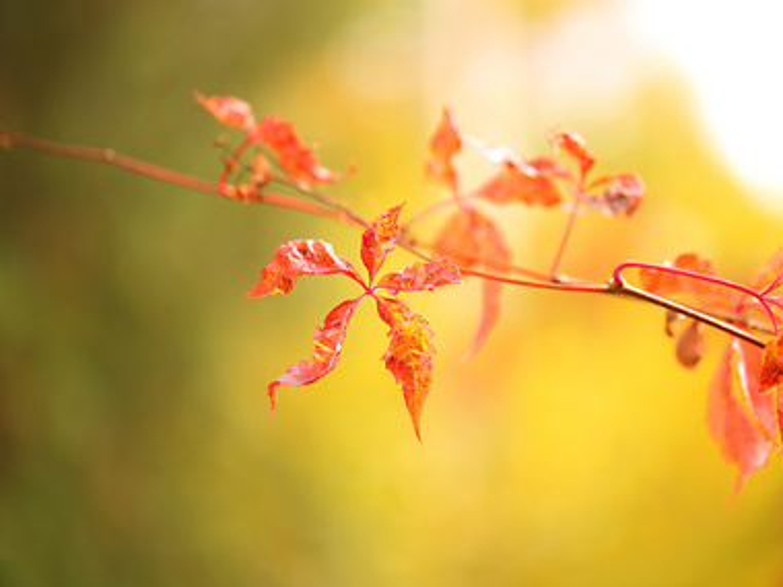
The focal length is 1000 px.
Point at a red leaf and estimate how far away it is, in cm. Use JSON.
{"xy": [740, 410], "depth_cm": 36.8}
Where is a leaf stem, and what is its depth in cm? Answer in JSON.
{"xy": [703, 279], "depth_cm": 28.8}
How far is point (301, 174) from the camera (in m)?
0.425
